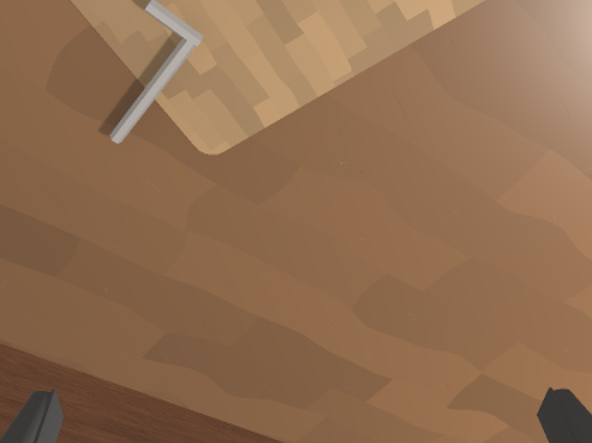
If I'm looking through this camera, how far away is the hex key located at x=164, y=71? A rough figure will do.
Approximately 0.30 m.
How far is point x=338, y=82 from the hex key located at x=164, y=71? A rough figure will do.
Approximately 0.09 m.
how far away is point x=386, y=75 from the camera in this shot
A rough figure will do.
Approximately 0.32 m.
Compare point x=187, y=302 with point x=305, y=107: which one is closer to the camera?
Point x=305, y=107.
